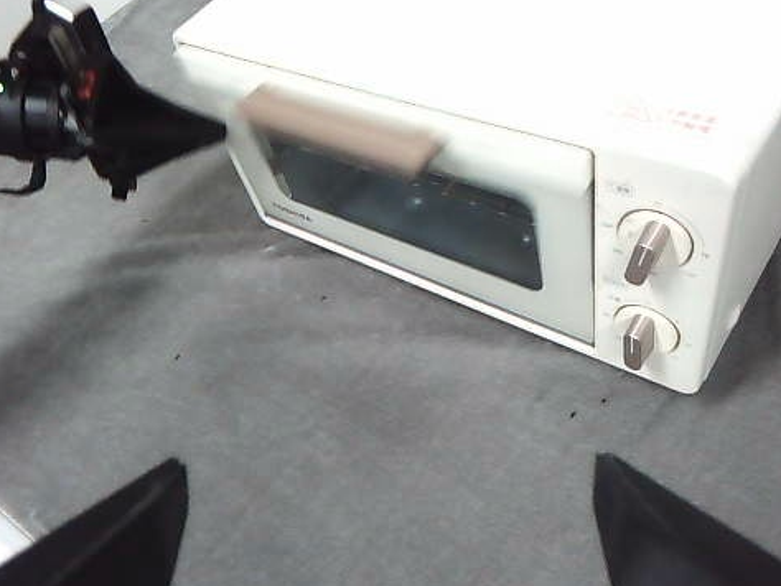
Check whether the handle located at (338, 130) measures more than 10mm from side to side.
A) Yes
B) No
A
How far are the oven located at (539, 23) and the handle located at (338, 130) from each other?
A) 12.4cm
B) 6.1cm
A
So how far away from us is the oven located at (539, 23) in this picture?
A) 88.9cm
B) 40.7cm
B
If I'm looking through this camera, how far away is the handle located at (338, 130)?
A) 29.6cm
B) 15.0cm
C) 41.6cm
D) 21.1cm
C
